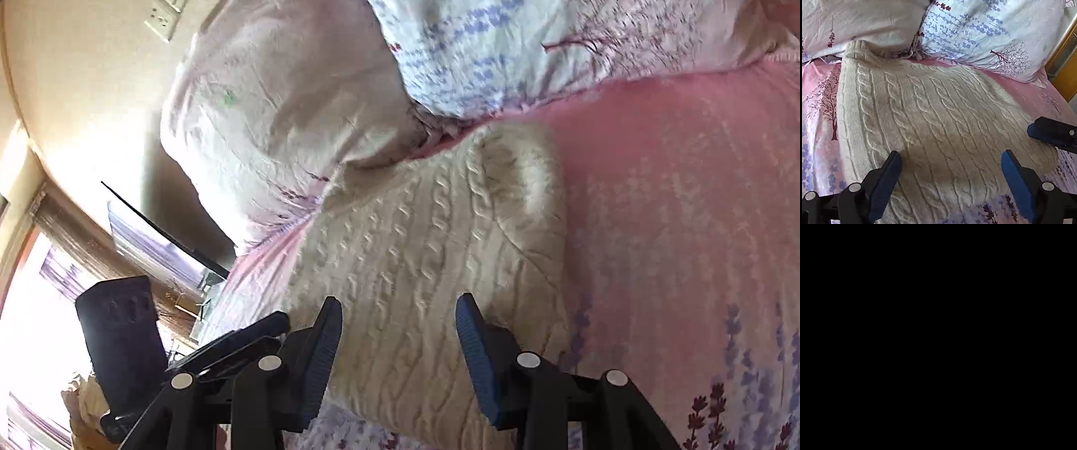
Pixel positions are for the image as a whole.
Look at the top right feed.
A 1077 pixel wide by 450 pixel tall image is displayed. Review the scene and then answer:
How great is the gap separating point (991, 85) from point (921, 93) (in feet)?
0.461

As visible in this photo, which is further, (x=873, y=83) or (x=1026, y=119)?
(x=1026, y=119)

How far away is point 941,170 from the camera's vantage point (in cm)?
13.2

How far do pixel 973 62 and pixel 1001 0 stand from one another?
5.92 inches

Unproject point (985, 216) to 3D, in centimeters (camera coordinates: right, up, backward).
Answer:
(5.0, -12.0, -16.1)

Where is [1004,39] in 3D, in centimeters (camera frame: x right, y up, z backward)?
(13.5, 15.3, -31.2)

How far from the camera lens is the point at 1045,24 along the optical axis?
1.042 feet

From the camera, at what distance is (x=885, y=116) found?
5.67 inches

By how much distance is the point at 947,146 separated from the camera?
14.8 cm

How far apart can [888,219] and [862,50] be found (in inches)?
8.19

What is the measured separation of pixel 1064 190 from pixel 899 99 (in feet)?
1.012

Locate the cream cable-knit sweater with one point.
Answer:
(936, 129)

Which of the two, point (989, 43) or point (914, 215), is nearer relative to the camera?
point (914, 215)

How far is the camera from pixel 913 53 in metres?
0.318

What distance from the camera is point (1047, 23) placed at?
31.6cm

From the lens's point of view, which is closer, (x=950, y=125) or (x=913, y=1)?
(x=950, y=125)

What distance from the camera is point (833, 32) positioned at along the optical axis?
0.185m

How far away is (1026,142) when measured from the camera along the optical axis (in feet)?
0.640
